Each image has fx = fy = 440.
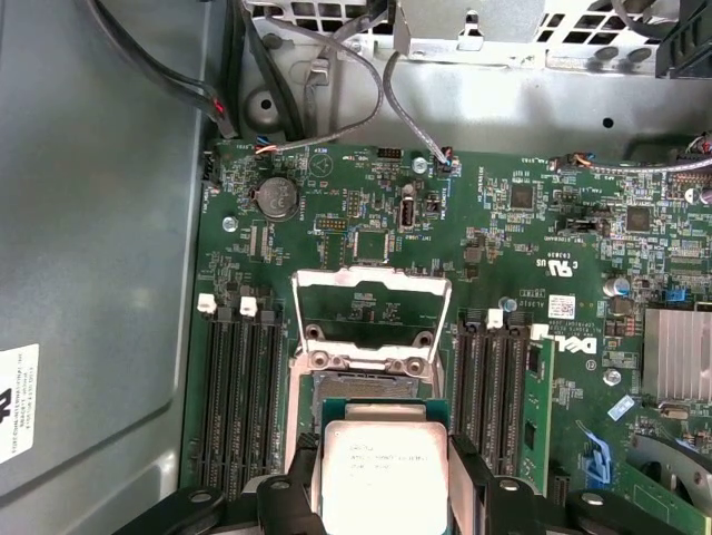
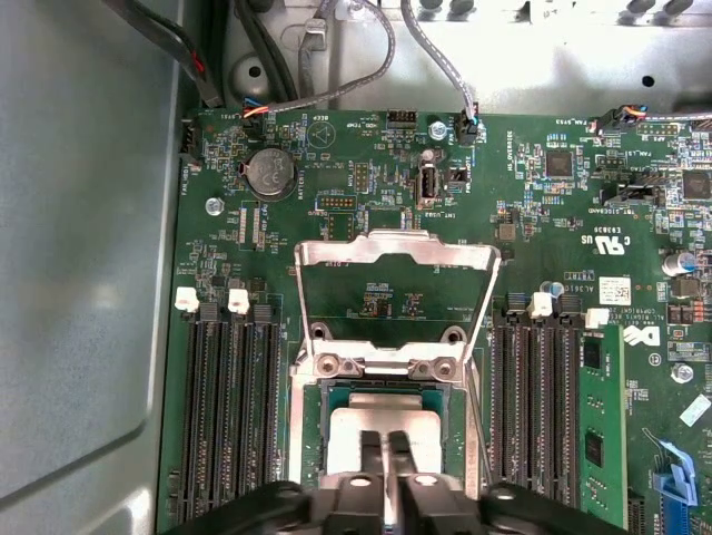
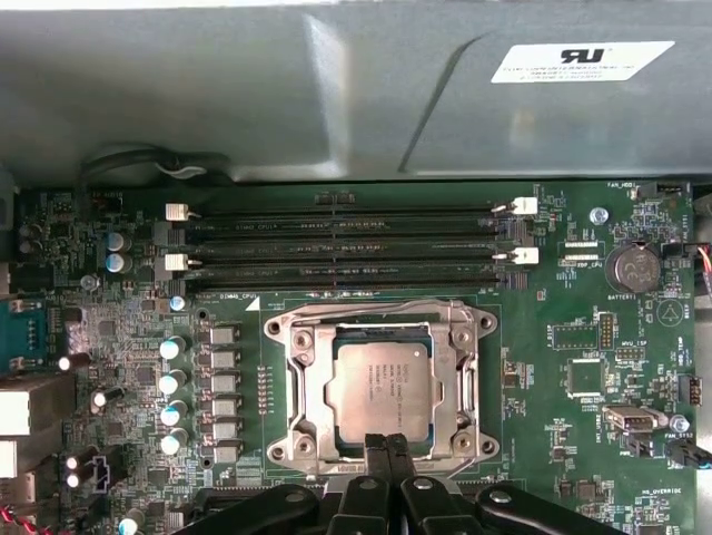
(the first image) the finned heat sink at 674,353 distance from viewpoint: 0.204m
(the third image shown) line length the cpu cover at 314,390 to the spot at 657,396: 0.155m
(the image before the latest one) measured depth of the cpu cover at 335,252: 0.132m
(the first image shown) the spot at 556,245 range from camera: 0.219m
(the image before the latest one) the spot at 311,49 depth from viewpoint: 0.211m
